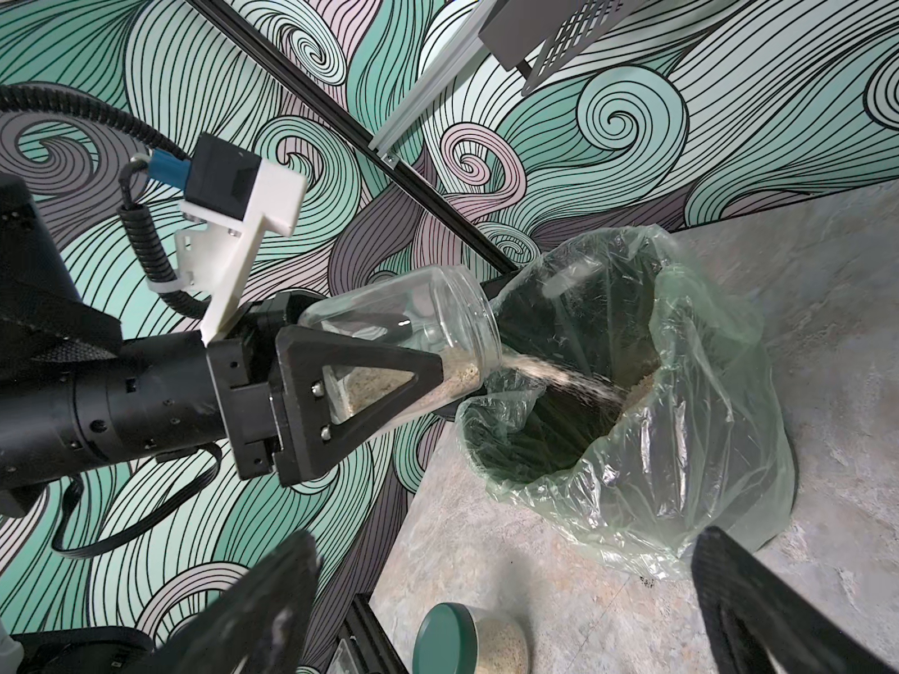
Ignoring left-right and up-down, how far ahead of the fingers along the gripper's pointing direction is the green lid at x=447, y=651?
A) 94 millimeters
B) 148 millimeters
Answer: B
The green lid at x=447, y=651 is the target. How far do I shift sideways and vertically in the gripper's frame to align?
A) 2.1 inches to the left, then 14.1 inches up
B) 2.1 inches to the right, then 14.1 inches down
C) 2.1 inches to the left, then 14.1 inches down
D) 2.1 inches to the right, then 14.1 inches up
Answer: C
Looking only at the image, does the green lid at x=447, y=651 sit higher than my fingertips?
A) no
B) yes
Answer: A
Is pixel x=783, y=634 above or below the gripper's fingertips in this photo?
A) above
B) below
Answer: B
